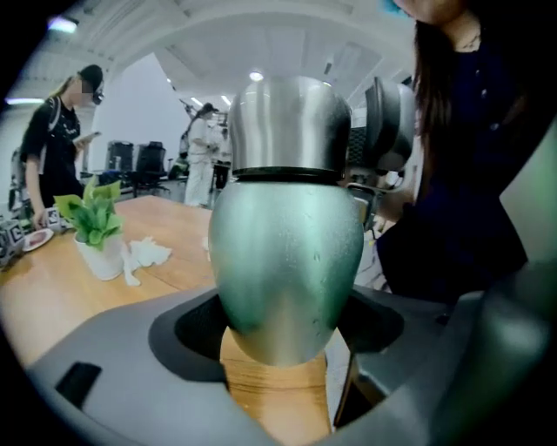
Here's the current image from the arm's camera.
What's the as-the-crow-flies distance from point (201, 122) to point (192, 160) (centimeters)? 51.5 cm
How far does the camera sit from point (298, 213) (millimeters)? 44 mm
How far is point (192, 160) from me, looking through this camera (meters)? 1.489 m
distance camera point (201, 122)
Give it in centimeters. 122.0 cm
